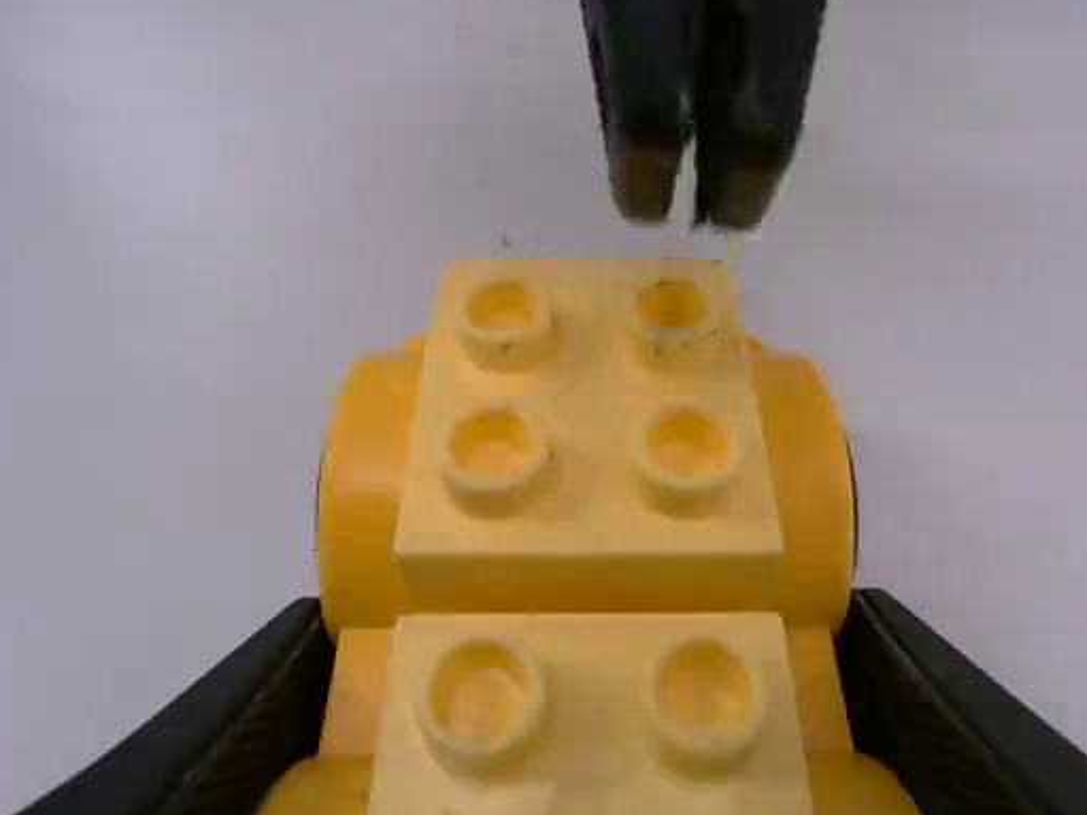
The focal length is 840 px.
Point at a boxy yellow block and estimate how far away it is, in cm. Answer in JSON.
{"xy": [560, 726], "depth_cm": 6.2}
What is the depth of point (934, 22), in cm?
20.5
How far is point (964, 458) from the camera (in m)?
0.124
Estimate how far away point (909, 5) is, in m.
0.210
